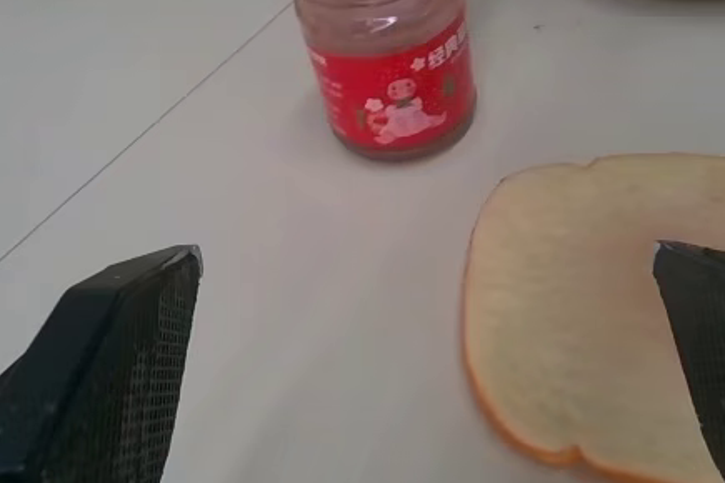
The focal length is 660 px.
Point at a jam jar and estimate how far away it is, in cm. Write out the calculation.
Location: (385, 30)
Opposite edges: (308, 46), (465, 7)
Span in the image = √((465 − 308)² + (46 − 7)²) = 162 px
Physical span ≈ 5.2 cm
Distance from the camera = focal length × physical span / span in the image = 660 × 5.2 / 162 = 21.2 cm
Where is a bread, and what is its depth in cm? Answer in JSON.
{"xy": [590, 320], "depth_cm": 17.7}
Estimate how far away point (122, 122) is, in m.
0.300
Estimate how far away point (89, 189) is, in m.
0.273
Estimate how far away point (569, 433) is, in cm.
16.0
